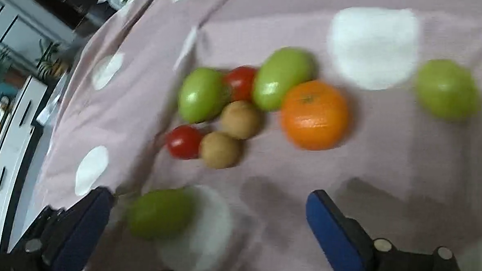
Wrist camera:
If a vertical line is drawn on the image halfway between the green apple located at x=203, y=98 and the green fruit located at x=289, y=66, is the green apple to its left or right? -> Left
After rotating the picture half a turn, is the green apple on the right or left of the green fruit located at x=289, y=66? -> Right
If the photo were rotated 90 degrees clockwise, which would be further right: the whole orange located at x=314, y=116 or the green fruit located at x=289, y=66? -> The green fruit
If a torch held at the camera lights two identical objects, which ends up lit more strongly, the whole orange located at x=314, y=116 or the green apple? -> The whole orange
